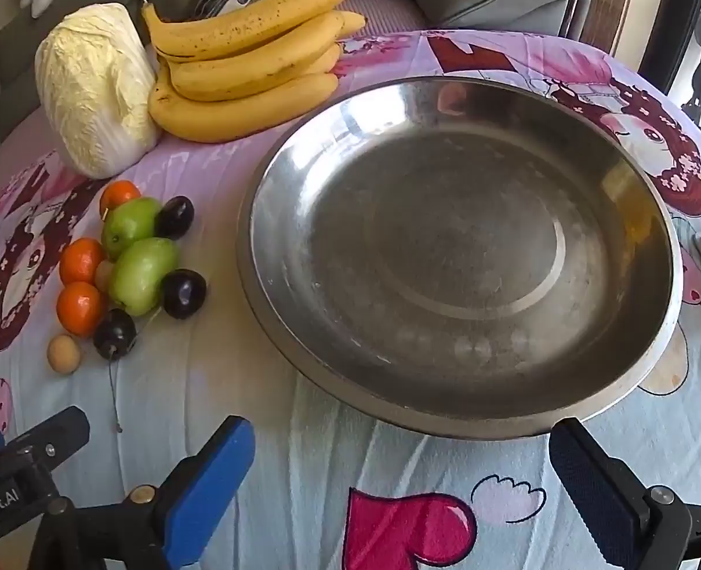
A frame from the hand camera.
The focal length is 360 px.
estimated depth of the point at 402,213:
8.0 in
depth at the point at 434,126:
9.2 in
depth of the point at 189,482:
2.8 in
the point at 439,227 distance from lens:
7.6 in
